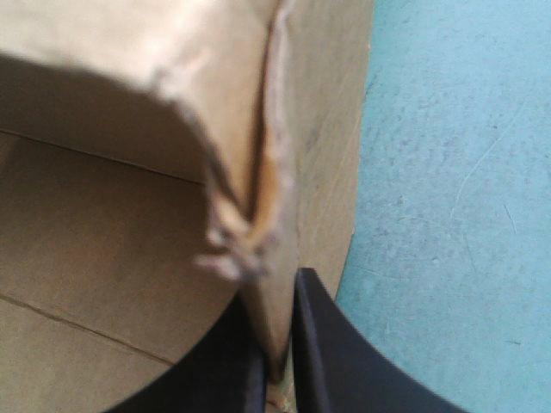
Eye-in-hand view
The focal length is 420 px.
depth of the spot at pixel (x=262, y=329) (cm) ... 8.5
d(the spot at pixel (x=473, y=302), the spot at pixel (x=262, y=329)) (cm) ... 15.9
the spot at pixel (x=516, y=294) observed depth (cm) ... 20.6
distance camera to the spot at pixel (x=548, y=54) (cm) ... 27.2
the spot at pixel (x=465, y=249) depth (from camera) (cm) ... 22.0
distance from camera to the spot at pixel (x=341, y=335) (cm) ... 8.4
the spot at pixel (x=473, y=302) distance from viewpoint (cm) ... 20.7
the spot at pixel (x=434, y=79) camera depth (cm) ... 27.5
